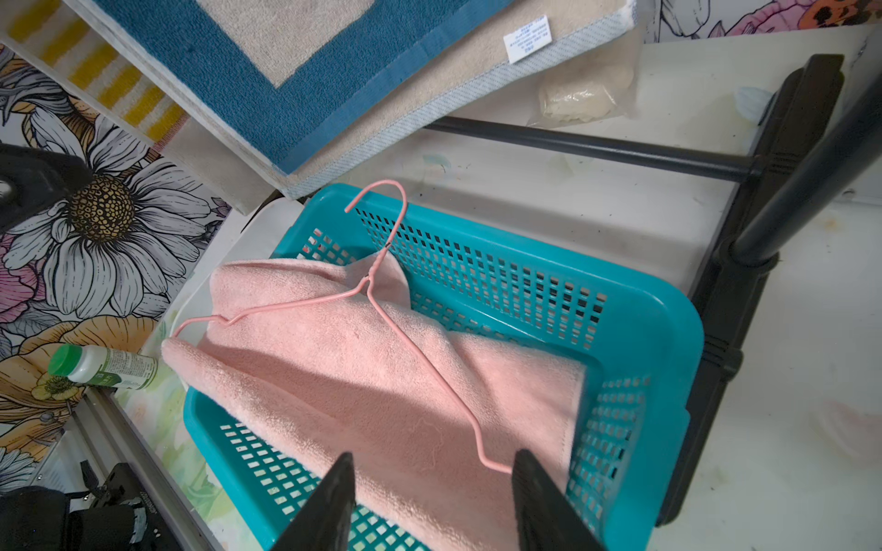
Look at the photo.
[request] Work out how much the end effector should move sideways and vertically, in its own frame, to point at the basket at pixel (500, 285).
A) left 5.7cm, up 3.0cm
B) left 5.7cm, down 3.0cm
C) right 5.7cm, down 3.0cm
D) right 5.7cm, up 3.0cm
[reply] C
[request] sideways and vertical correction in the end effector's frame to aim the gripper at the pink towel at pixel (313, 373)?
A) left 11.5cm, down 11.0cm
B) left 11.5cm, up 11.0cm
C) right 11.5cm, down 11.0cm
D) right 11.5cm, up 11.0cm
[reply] A
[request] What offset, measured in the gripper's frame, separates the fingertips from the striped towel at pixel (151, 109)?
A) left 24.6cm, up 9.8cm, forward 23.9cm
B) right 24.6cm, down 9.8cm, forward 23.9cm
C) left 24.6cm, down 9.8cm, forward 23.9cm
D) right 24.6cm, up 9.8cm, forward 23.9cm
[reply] A
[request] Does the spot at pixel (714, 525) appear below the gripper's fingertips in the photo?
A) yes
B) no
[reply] A
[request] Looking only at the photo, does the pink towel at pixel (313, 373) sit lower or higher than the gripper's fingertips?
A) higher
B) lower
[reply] A
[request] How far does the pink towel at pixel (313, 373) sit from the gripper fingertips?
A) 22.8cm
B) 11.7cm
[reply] A
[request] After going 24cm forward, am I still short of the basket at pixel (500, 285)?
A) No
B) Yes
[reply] A
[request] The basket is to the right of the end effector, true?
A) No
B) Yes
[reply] B
